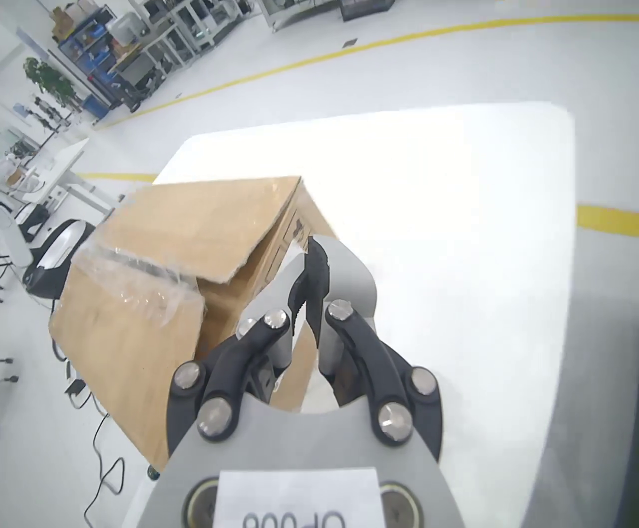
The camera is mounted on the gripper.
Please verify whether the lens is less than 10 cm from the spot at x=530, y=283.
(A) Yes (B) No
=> B
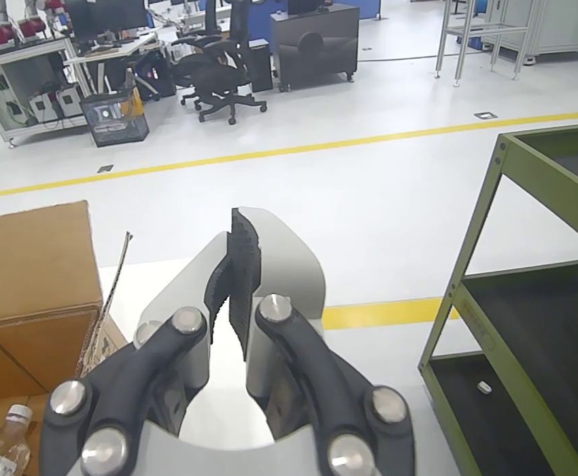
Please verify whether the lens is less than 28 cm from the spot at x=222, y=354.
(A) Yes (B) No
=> B
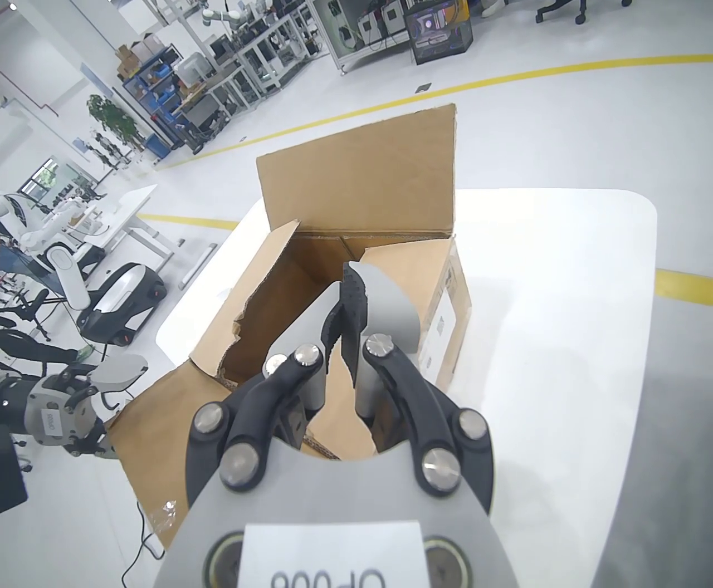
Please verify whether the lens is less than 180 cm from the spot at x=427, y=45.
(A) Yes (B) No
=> B
